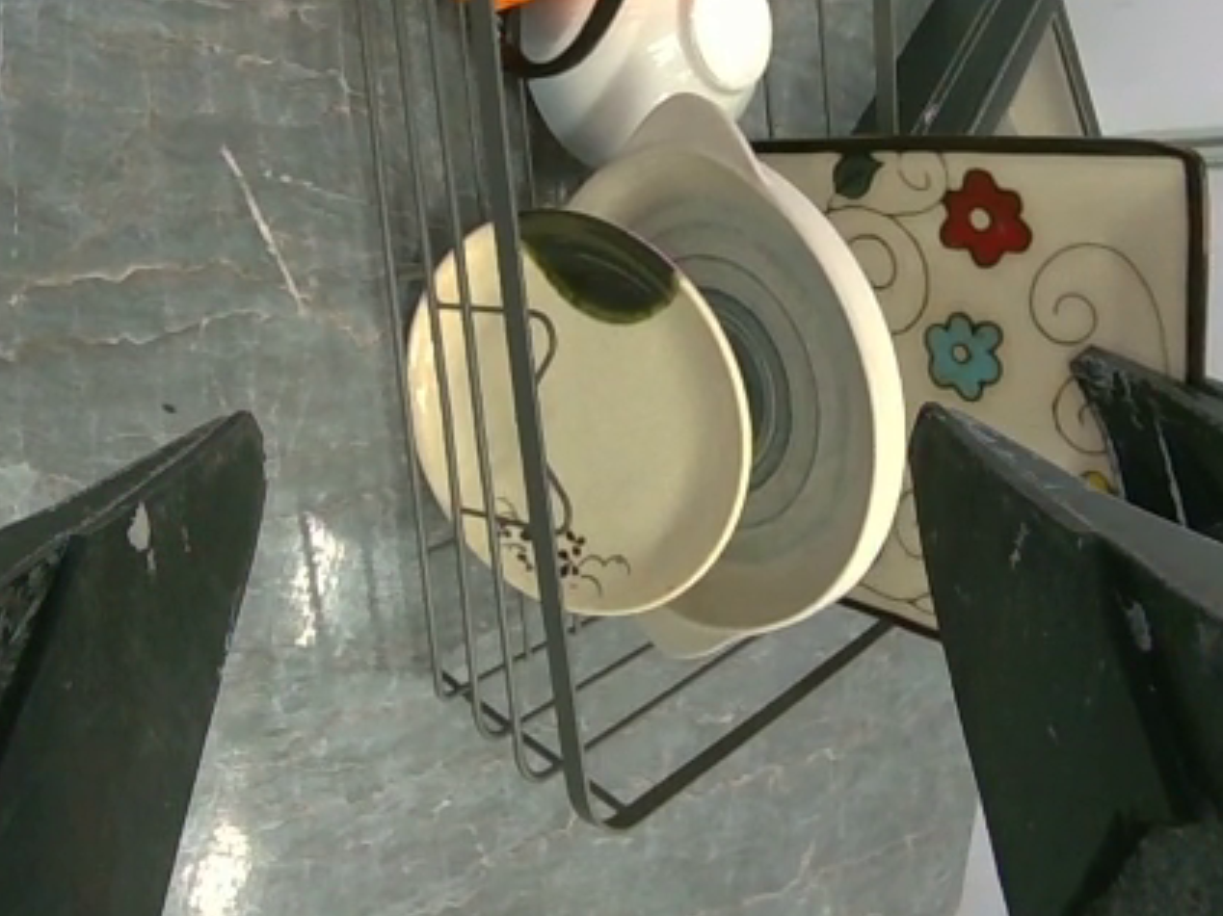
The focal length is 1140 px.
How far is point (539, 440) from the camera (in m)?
0.353
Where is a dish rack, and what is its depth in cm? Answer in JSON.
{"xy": [628, 697], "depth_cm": 56.1}
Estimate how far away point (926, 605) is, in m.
0.478
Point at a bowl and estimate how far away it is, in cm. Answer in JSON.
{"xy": [776, 273], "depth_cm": 38.1}
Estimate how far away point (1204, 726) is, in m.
0.077
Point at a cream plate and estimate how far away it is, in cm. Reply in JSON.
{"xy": [643, 403], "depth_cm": 39.6}
